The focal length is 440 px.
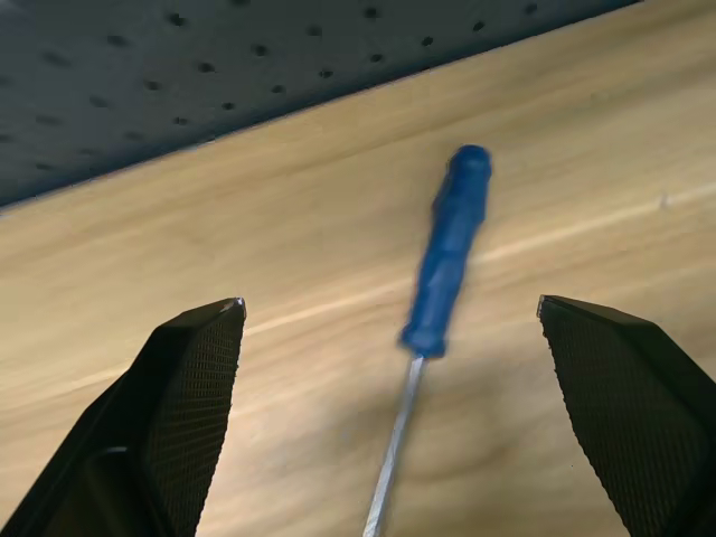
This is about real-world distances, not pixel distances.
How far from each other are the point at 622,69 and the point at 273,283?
0.183 metres

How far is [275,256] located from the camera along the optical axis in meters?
0.194

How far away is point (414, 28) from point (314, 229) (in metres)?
0.097

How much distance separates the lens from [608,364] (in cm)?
7.8

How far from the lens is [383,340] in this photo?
0.575ft

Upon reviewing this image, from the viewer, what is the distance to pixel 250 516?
0.162m

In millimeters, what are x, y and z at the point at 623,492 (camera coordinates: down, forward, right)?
(37, 73, 44)

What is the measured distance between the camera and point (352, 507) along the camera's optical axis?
15.8 centimetres

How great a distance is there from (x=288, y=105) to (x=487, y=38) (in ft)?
0.323

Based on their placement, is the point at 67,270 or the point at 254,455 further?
the point at 67,270

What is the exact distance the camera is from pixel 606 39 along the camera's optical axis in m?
0.203

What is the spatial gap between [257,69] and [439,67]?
86mm

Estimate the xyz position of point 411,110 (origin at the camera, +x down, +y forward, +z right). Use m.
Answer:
(-0.076, 0.207, 0.025)

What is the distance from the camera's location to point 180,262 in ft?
0.656

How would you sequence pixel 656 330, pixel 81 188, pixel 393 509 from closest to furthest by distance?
pixel 656 330
pixel 393 509
pixel 81 188

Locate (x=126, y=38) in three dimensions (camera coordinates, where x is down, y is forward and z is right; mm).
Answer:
(-87, 163, -87)

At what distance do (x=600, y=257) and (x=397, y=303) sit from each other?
0.268ft

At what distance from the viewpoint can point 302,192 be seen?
0.201m

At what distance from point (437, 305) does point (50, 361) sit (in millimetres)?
171

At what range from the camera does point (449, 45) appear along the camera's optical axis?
7.98 inches

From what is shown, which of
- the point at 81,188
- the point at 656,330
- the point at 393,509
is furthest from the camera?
the point at 81,188

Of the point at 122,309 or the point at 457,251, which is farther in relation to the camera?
the point at 122,309

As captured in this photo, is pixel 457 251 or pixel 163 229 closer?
pixel 457 251
